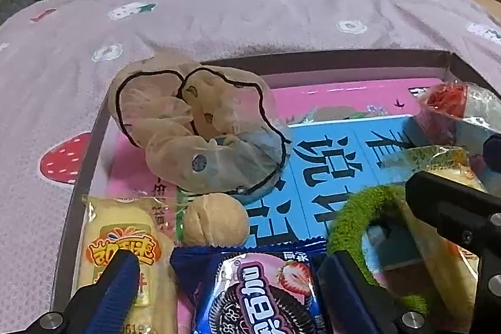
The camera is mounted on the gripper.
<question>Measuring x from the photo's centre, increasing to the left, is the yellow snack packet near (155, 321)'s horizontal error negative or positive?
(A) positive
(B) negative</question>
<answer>A</answer>
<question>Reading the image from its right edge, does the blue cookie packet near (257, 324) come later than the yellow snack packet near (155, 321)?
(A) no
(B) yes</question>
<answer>A</answer>
